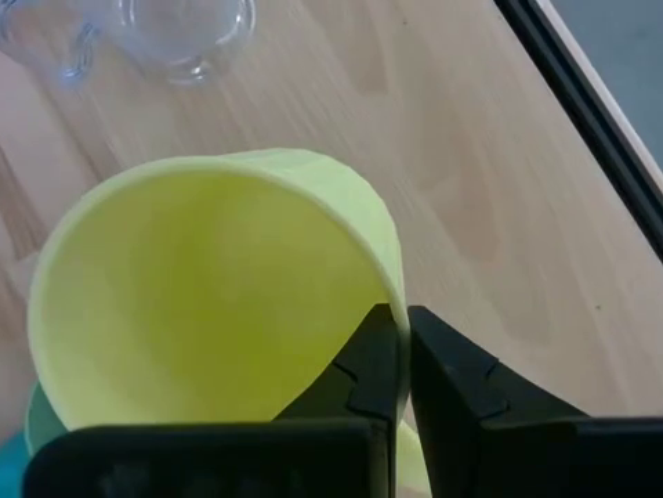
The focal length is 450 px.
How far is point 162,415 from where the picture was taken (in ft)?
0.42

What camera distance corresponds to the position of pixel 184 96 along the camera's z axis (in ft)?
0.72

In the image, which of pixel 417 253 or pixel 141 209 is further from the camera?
pixel 417 253

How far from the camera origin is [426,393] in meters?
0.09

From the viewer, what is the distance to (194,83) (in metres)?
0.22

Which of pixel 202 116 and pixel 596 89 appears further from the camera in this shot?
pixel 596 89

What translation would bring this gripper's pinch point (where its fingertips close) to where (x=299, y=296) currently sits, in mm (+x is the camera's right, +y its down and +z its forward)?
(-31, -2, 56)

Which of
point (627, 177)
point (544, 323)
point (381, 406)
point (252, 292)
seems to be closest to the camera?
point (381, 406)

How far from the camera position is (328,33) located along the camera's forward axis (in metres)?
0.22

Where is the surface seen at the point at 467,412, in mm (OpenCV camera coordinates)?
(20, 24, 64)

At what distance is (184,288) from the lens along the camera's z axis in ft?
0.49

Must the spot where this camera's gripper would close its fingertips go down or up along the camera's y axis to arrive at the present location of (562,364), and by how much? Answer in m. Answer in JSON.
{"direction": "down", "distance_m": 0.035}

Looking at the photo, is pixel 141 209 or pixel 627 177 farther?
pixel 627 177

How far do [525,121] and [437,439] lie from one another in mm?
179

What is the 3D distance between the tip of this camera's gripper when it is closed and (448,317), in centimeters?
10.7

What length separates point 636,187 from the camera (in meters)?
0.33

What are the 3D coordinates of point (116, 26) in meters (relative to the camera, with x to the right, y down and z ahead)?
(-0.103, -0.107, 0.225)

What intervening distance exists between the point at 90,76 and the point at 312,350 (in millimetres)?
173

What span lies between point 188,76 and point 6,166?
0.819 ft

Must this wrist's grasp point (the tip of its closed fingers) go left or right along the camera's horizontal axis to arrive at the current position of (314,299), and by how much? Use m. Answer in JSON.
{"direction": "left", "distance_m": 0.025}

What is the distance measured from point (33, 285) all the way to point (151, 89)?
14.4 centimetres

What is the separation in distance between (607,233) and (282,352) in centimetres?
16.0

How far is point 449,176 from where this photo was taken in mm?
212

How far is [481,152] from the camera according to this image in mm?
211

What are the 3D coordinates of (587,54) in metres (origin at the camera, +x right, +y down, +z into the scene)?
(0.646, -0.490, 1.079)

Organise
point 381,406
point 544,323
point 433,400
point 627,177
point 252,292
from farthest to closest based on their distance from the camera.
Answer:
point 627,177
point 544,323
point 252,292
point 433,400
point 381,406

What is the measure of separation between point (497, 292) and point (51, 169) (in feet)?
1.17
